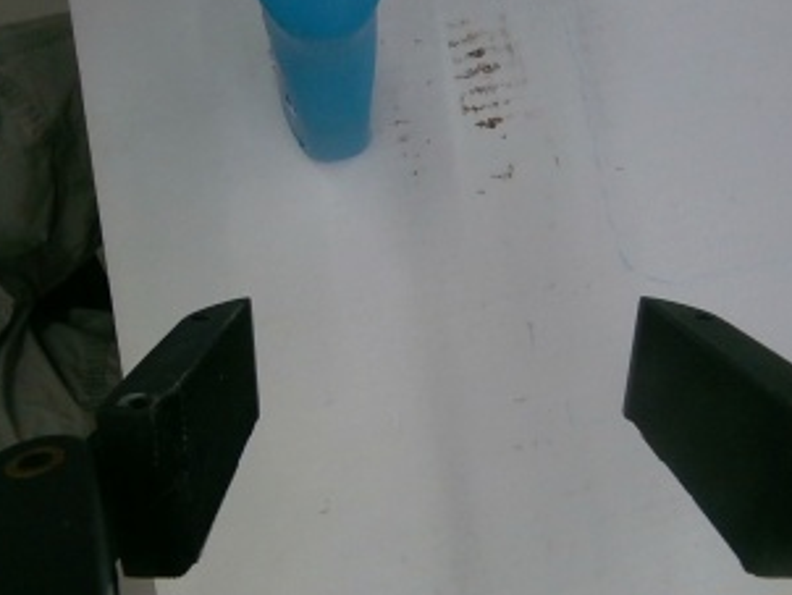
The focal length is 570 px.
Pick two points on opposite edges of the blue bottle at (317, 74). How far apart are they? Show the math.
True span ≈ 4.1 cm
Edges: (279, 74), (373, 74)
Span in the image = 373 - 279 = 94 px
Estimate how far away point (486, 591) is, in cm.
32.2
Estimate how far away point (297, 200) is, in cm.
33.4
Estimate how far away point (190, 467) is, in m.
0.074
